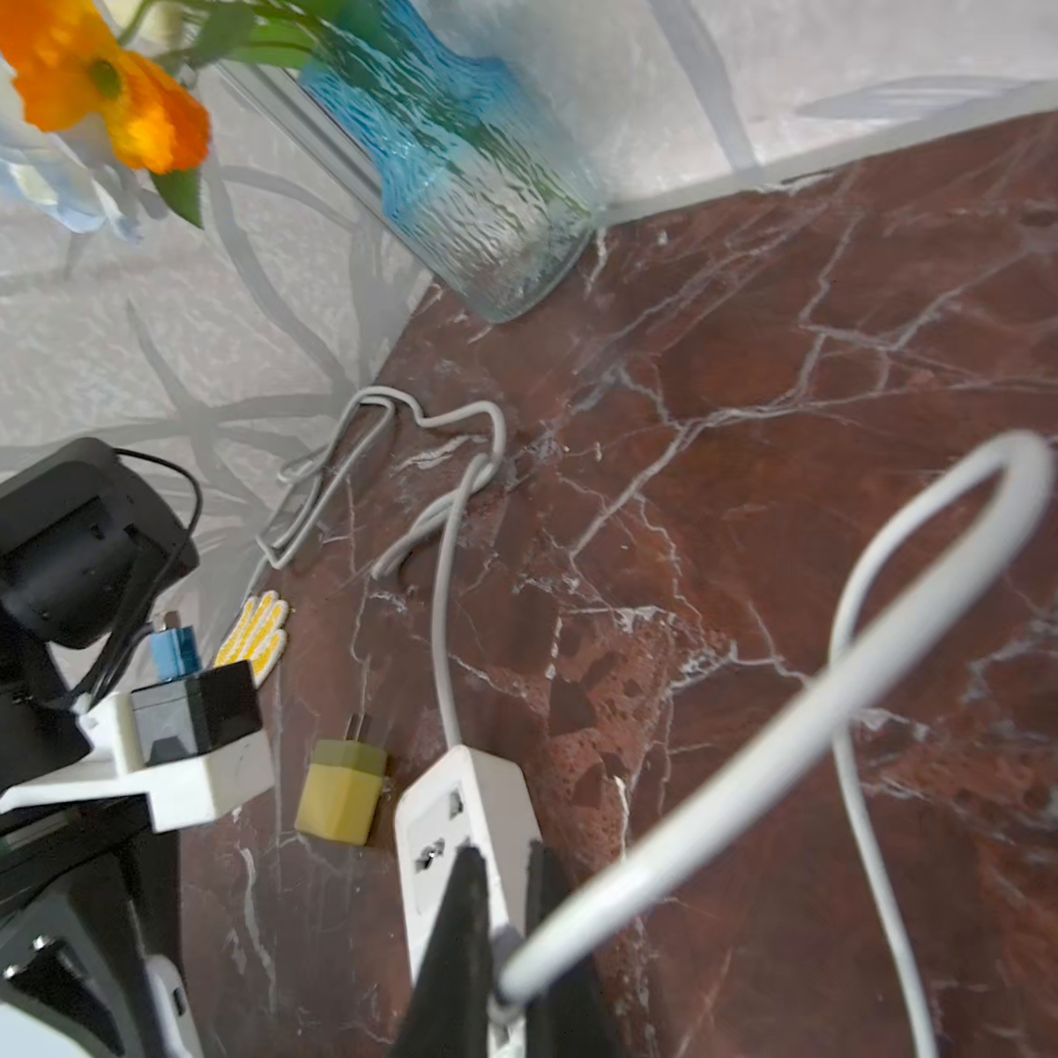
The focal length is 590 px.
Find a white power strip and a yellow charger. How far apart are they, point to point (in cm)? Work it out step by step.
White power strip: at (465, 802), depth ≈ 22.8 cm
Yellow charger: at (348, 765), depth ≈ 30.8 cm
Offset in the image plane ≈ 6.8 cm
Depth offset = 30.8 − 22.8 = 8.0 cm
Distance = √(offset in the image plane² + depth offset²) = √(6.8² + 8.0²) = 10.5 cm
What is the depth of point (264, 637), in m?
0.52
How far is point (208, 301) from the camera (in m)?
0.59
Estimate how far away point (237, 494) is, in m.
0.64
